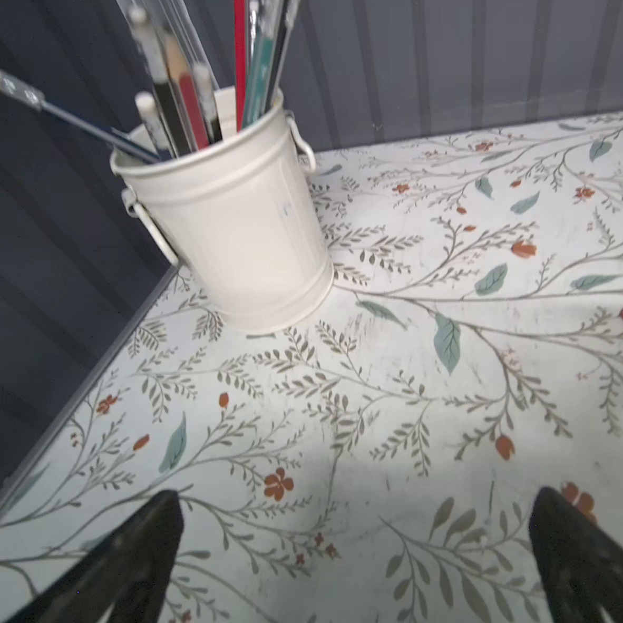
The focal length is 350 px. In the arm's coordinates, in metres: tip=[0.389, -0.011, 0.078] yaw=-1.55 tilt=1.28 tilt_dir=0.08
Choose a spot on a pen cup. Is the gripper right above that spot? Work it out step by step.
Pen cup: at (222, 204)
Going straight down, the gripper lands at: (389, 569)
Gap right in the image ≈ -0.060 m
Gap up in the image ≈ 0.128 m
Image right, in the arm's axes = (cos(yaw), sin(yaw)) = (cos(-1.55), sin(-1.55)) = (0.021, -1.000)
Image up, in the arm's axes = (-sin(yaw), cos(yaw)) = (1.000, 0.021)
Move = gap right × image right + gap up × image up = -0.060 × (0.021, -1.000) + 0.128 × (1.000, 0.021) = (0.127, 0.063) m
Target = tip + move = (0.389, -0.011) + (0.127, 0.063) = (0.516, 0.052) m
Length of the move = √(0.127² + 0.063²) = 0.142 m
Lined up (within 0.02 m)? 0.142 ≥ 0.02, so no
